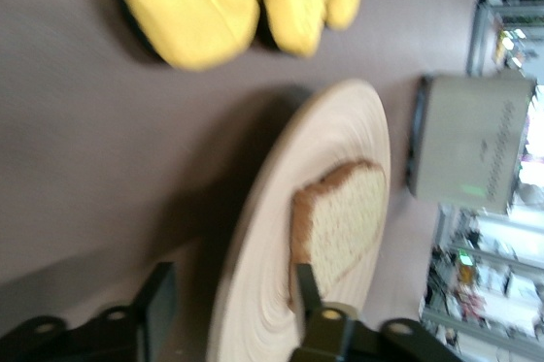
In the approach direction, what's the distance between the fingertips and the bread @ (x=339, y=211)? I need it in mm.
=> 117 millimetres.
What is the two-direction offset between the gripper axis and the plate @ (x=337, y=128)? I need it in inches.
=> Right: 2.7 inches, up: 2.8 inches.
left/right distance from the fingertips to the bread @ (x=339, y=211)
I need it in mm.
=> Right: 71 millimetres.
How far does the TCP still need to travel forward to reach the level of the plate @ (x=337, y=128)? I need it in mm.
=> 115 millimetres.
